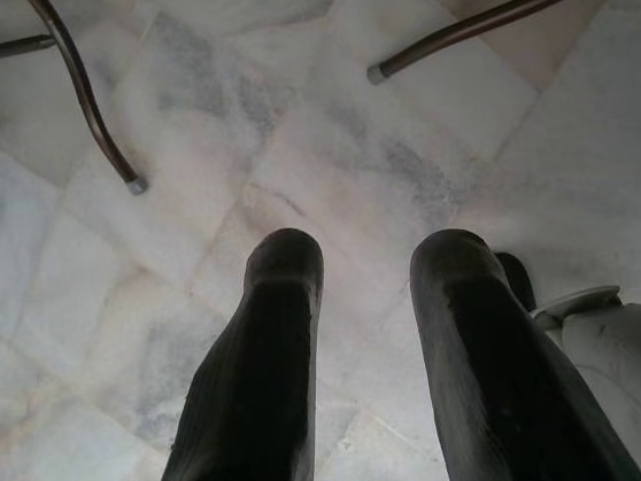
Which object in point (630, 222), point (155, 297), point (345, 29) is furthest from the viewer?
point (155, 297)

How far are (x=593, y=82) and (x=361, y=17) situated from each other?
31.5 cm

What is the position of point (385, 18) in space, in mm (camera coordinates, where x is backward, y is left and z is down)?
(-652, -89, -305)

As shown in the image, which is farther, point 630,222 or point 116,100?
point 116,100

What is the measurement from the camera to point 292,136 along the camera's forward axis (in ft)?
2.254

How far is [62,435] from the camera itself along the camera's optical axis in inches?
31.98

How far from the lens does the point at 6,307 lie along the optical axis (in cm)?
83.1

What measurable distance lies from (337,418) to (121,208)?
0.460m

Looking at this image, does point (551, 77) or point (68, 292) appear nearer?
point (551, 77)

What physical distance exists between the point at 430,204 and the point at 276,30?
1.103 ft

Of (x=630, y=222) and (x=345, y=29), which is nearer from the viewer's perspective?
(x=630, y=222)

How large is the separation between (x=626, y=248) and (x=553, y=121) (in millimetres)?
184

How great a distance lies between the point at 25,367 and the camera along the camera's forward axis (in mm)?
826

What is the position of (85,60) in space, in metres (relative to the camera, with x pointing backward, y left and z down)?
(-0.772, 0.375, -0.288)

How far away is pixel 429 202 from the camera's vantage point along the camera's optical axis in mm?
643

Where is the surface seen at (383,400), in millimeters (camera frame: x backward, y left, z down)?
(-673, -88, 223)

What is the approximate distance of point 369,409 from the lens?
67.8 cm

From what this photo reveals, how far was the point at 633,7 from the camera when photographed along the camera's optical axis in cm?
57.9

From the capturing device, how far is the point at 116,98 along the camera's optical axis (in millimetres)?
759

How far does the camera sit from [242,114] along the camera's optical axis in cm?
70.5

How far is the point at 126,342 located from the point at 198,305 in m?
0.141

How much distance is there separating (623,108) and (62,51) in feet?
2.359

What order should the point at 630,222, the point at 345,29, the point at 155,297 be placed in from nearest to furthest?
the point at 630,222 < the point at 345,29 < the point at 155,297
